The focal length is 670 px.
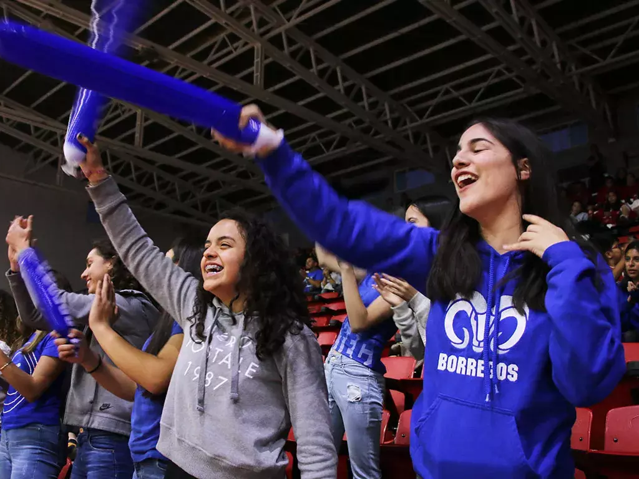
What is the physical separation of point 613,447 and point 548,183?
5.25 feet

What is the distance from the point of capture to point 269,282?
5.70 feet

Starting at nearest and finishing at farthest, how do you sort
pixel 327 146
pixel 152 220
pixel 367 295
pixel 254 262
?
pixel 254 262 < pixel 367 295 < pixel 327 146 < pixel 152 220

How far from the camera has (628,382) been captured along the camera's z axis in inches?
118

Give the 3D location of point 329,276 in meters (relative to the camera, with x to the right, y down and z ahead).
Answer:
(0.15, 0.53, 9.64)

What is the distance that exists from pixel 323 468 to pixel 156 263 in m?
0.72

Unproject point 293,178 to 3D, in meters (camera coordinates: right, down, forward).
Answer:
(-0.05, -0.11, 1.20)

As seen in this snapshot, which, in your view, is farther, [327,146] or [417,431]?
[327,146]

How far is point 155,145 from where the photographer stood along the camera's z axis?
1326 centimetres

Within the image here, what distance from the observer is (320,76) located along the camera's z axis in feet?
35.8

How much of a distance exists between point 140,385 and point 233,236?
504 millimetres

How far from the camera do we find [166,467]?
1714mm

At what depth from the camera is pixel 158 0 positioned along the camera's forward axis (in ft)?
29.4

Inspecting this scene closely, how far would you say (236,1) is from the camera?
9.03 meters

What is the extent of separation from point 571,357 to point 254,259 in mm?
936

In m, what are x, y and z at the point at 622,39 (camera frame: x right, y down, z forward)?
(4.19, -2.77, 9.36)

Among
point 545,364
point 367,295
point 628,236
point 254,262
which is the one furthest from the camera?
point 628,236

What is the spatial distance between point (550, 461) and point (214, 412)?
0.77m

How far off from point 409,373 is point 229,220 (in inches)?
82.8

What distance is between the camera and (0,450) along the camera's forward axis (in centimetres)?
240

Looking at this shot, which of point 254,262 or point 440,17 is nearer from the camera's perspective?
point 254,262

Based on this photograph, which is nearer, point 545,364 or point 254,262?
point 545,364

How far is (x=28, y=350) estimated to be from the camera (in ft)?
8.76
